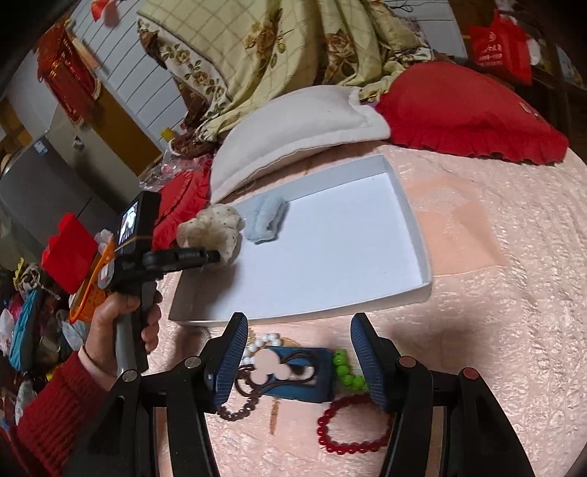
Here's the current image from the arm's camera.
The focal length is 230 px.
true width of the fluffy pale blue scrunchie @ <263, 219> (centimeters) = 4.5
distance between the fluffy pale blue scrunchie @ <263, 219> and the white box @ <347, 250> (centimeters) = 12.6
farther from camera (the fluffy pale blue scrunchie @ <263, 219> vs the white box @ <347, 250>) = fluffy pale blue scrunchie
